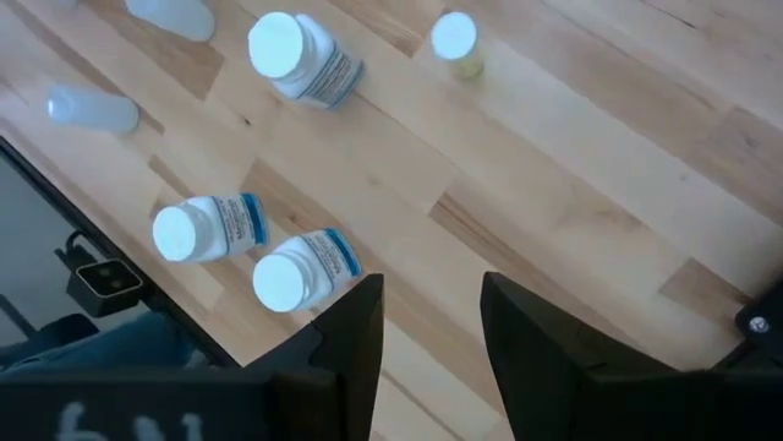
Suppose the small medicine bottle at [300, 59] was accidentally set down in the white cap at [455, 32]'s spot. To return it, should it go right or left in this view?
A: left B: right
A
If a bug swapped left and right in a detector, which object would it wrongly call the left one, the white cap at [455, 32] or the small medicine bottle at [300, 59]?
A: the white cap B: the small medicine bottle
A
